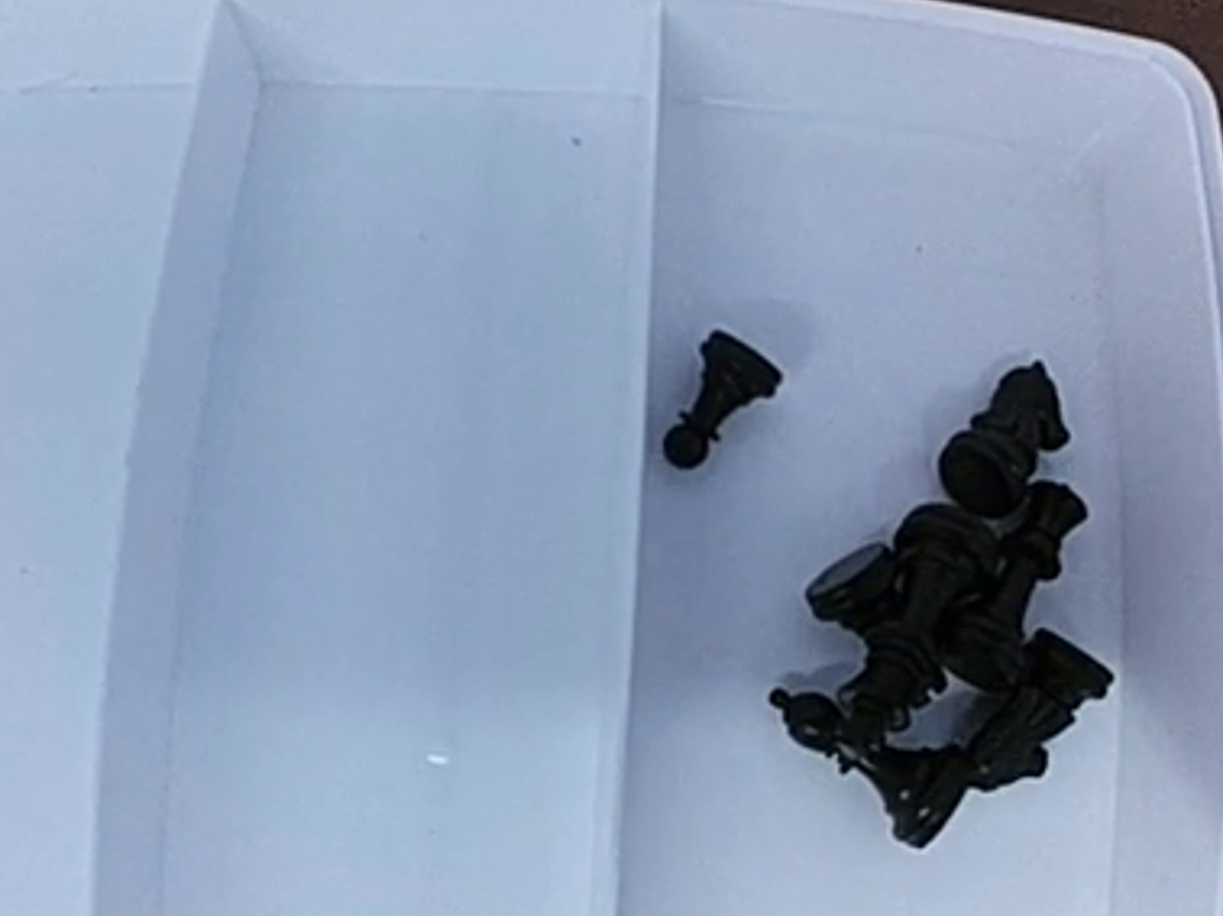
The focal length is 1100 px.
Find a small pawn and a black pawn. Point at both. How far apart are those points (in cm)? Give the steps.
Small pawn: at (981, 642), depth ~ 17.8 cm
Black pawn: at (742, 377), depth ~ 19.1 cm
Offset in the image plane ~ 6.1 cm
Depth offset = 19.1 - 17.8 = 1.3 cm
Straight-line distance = sqrt(offset in the image plane**2 + depth offset**2) = sqrt(6.1**2 + 1.3**2) = 6.2 cm
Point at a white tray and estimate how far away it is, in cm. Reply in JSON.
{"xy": [234, 668], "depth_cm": 18.9}
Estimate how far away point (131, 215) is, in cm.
20.4
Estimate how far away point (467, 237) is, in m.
0.204
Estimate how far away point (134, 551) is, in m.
0.173
